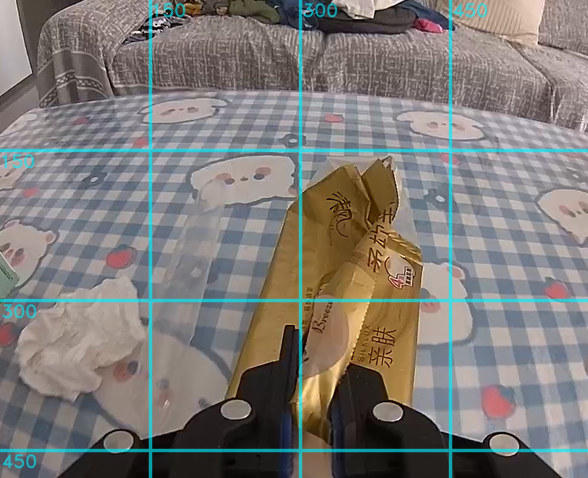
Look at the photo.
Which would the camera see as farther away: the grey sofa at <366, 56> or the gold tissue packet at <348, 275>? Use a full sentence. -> Of the pair the grey sofa at <366, 56> and the gold tissue packet at <348, 275>, the one farther out is the grey sofa.
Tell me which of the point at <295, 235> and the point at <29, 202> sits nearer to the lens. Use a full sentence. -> Looking at the point at <295, 235> and the point at <29, 202>, the camera sits closer to the point at <295, 235>.
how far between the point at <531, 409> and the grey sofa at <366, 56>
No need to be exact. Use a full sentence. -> The 3D distance between the point at <531, 409> and the grey sofa at <366, 56> comes to 90 cm.
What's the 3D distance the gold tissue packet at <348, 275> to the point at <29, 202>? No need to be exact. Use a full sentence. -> The segment joining the gold tissue packet at <348, 275> and the point at <29, 202> has a length of 38 cm.
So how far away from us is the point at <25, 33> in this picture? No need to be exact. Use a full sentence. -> The camera is separated from the point at <25, 33> by 209 cm.
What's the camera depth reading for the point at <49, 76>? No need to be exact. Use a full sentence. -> From the viewpoint of this photo, the point at <49, 76> is 94 cm away.
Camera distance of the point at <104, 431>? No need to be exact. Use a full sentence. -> The depth of the point at <104, 431> is 18 cm.
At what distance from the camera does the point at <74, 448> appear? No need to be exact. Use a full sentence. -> From the viewpoint of this photo, the point at <74, 448> is 17 cm away.
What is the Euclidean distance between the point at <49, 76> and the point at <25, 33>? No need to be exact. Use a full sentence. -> The straight-line distance between the point at <49, 76> and the point at <25, 33> is 212 cm.
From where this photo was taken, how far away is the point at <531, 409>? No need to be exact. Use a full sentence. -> The point at <531, 409> is at a depth of 18 cm.
